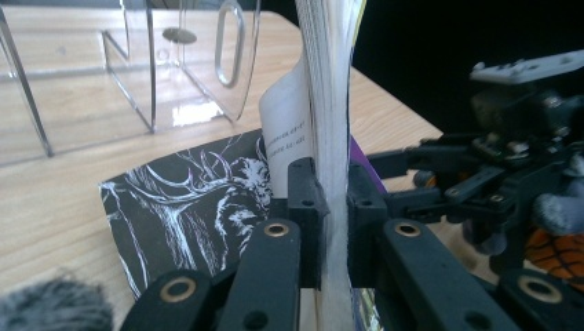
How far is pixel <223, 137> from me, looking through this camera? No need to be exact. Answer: 30 cm
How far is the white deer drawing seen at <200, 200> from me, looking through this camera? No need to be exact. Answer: 23 cm
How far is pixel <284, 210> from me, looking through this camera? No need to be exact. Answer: 9 cm
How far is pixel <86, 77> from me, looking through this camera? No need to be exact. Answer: 30 cm
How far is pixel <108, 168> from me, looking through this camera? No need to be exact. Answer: 24 cm
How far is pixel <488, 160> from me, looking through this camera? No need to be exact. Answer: 21 cm
